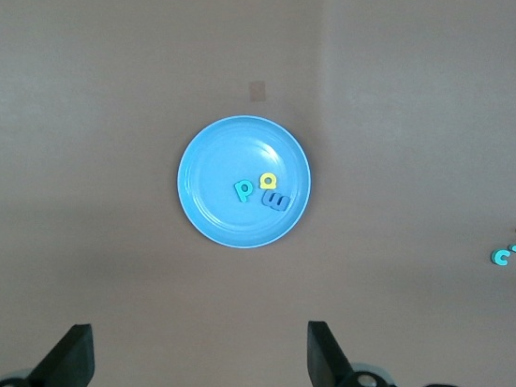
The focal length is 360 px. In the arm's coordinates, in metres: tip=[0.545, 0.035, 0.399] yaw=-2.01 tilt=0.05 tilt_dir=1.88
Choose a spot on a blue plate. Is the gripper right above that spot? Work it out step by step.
Blue plate: at (235, 206)
Going straight down, the gripper lands at: (227, 200)
Offset right in the picture ≈ 0.012 m
Offset up in the picture ≈ -0.009 m
Picture right, in the arm's axes = (cos(yaw), sin(yaw)) = (cos(-2.01), sin(-2.01)) = (-0.425, -0.905)
Picture up, in the arm's axes = (-sin(yaw), cos(yaw)) = (0.905, -0.425)
Move = offset right × picture right + offset up × picture up = 0.012 × (-0.425, -0.905) + (-0.009) × (0.905, -0.425) = (-0.013, -0.007) m
New position = tip + move = (0.545, 0.035) + (-0.013, -0.007) = (0.532, 0.028) m
Distance to move = √((-0.013)² + (-0.007)²) = 0.015 m
Lined up (within 0.02 m)? 0.015 < 0.02, so yes
